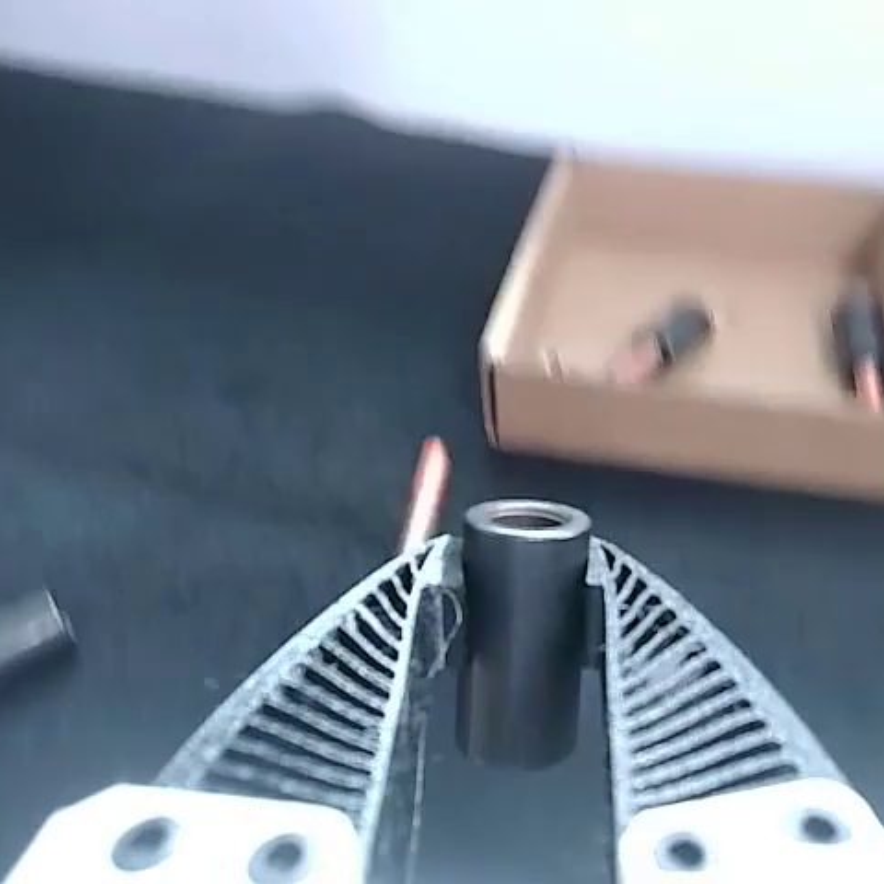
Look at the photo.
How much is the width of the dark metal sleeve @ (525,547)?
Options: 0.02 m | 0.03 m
0.02 m
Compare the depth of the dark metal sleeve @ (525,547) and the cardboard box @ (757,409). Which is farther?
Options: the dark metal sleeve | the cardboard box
the cardboard box
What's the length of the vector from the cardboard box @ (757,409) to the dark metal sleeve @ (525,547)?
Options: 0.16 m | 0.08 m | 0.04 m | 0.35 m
0.16 m
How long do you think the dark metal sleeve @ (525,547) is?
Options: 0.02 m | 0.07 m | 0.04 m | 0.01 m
0.04 m
